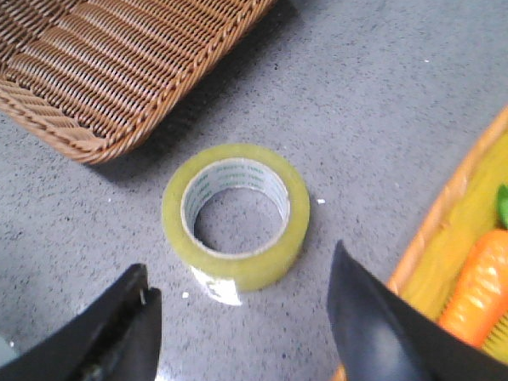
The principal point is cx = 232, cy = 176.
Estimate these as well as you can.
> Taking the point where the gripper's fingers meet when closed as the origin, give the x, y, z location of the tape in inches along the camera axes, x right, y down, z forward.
(-0.1, -1.6, 8.6)
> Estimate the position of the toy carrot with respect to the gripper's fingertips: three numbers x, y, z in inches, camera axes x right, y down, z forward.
(6.3, 2.0, 6.4)
